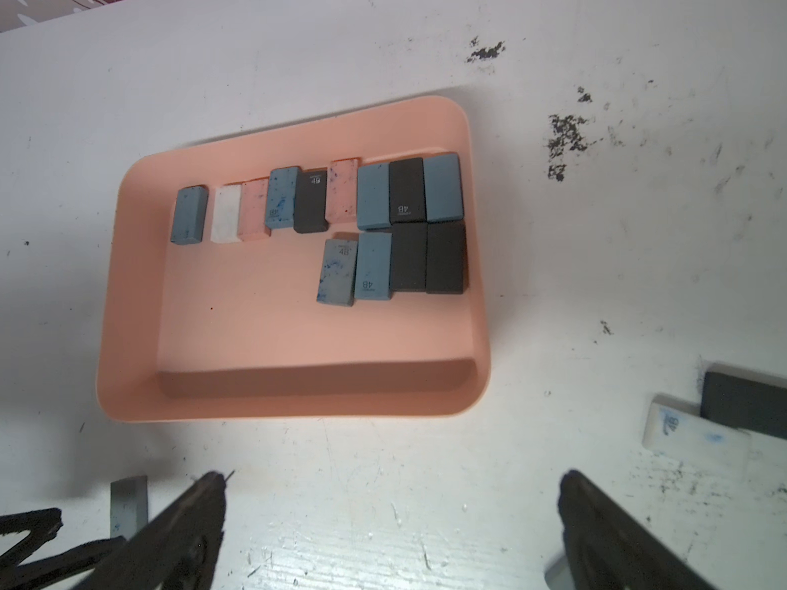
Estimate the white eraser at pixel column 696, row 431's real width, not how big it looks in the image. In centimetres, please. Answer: about 2.4 centimetres
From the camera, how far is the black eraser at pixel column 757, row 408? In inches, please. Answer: about 7.1 inches
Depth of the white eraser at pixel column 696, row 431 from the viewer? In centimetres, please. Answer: about 18.4 centimetres
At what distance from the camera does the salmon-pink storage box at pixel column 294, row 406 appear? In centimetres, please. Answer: about 22.2 centimetres
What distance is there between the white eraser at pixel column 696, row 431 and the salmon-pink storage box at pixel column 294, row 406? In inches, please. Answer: about 9.2 inches
